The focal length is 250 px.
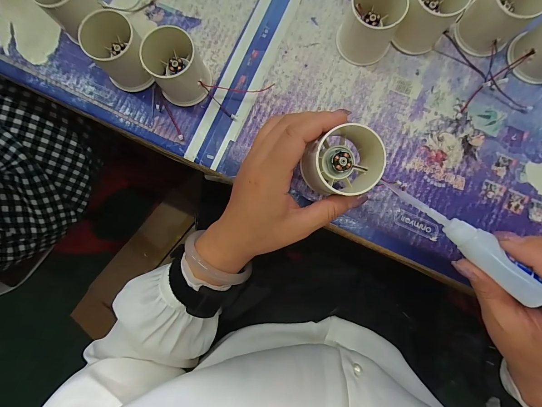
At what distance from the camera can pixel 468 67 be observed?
26.8 cm

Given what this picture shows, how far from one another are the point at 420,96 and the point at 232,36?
0.214 meters

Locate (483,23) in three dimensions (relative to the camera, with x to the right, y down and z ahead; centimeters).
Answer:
(20.6, -17.4, 24.5)

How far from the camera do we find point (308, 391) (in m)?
0.194

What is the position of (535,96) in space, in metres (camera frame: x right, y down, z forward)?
(0.276, -0.112, 0.264)

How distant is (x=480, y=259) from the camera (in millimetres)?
170

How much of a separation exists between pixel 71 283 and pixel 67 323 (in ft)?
0.570

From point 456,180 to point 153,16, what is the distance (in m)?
0.375

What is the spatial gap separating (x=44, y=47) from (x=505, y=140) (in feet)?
1.710

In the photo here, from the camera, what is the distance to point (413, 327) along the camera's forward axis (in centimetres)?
31.6

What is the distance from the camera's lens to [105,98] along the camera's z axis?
0.281m

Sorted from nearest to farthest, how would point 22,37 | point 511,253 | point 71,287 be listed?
point 511,253 < point 22,37 < point 71,287

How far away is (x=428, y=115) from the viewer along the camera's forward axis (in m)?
0.266

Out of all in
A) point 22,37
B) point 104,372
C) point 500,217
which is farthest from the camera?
point 22,37

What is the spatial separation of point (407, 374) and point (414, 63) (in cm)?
32.9

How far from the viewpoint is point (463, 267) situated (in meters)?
0.178

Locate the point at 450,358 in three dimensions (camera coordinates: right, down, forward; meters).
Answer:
(0.203, 0.175, 0.287)

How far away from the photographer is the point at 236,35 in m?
0.282

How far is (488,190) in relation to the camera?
260 mm

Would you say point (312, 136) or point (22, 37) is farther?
point (22, 37)

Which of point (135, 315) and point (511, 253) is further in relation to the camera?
point (135, 315)

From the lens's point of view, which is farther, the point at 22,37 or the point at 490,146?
the point at 22,37

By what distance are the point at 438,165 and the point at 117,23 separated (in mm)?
363
